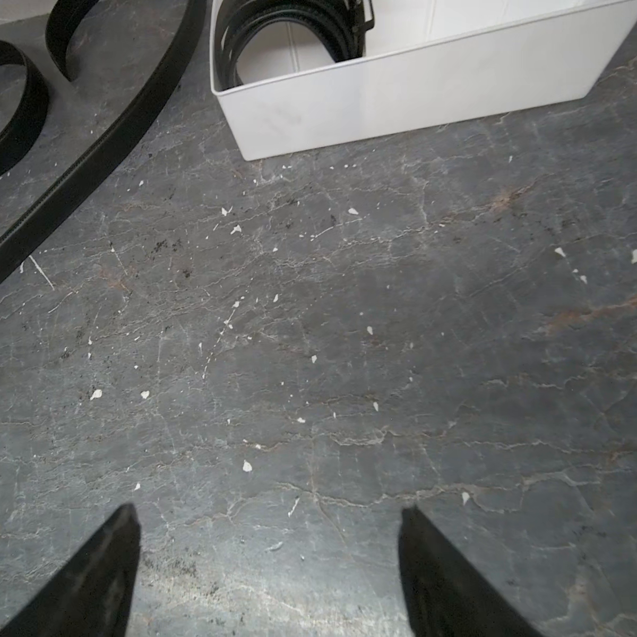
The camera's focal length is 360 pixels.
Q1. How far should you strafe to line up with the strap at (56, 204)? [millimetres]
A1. left 241 mm

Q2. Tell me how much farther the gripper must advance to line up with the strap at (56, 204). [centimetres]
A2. 34 cm

